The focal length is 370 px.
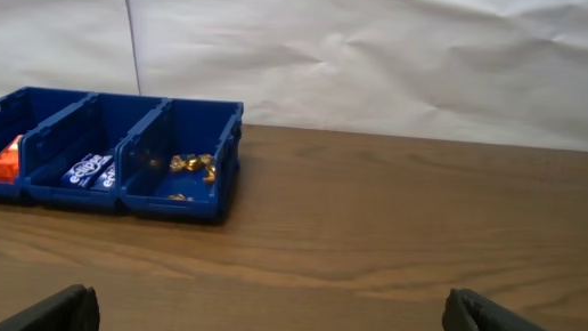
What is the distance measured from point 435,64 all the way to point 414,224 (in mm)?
266

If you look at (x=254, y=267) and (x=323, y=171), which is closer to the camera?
(x=254, y=267)

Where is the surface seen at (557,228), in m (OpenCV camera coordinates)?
(0.297, 0.072, 0.432)

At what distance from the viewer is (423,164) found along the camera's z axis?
0.541 meters

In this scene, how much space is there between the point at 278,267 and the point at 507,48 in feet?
1.510

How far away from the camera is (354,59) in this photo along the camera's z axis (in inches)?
21.97

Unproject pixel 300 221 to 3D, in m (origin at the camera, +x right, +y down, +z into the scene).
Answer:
(0.007, 0.061, 0.403)

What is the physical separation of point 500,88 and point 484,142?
90 mm

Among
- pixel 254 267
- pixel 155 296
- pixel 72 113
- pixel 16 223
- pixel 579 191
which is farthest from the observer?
pixel 579 191

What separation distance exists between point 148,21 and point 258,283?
428 mm

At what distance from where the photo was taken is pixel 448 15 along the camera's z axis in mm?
527

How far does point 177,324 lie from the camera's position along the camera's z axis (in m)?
0.277

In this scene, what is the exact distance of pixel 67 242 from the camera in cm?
34.4

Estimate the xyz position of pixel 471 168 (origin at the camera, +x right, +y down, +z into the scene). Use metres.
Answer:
(0.252, 0.004, 0.543)

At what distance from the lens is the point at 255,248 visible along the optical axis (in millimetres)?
360

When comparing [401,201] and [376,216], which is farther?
[401,201]

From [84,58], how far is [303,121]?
1.190 ft

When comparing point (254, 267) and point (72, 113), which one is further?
point (72, 113)

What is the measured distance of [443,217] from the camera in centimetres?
43.2

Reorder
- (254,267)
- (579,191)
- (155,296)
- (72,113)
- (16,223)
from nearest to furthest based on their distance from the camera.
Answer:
(155,296) → (254,267) → (16,223) → (72,113) → (579,191)

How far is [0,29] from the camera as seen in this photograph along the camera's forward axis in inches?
22.34

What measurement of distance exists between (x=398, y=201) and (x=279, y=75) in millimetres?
262

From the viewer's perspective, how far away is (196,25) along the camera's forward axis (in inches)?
21.42
